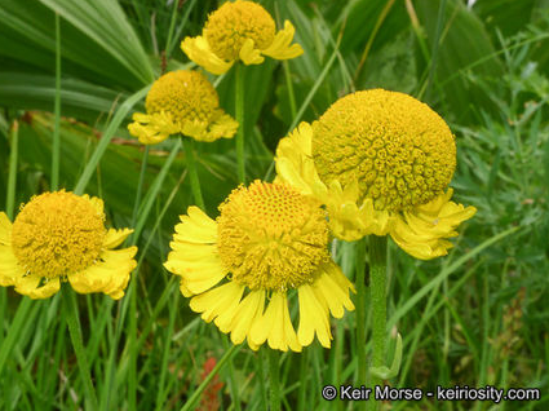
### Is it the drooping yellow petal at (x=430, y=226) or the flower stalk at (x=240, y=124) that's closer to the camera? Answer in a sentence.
Between the drooping yellow petal at (x=430, y=226) and the flower stalk at (x=240, y=124), the one more in the foreground is the drooping yellow petal.

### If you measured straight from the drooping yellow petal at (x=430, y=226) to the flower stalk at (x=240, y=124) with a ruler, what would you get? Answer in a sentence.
The distance separating the drooping yellow petal at (x=430, y=226) and the flower stalk at (x=240, y=124) is roughly 58 millimetres.

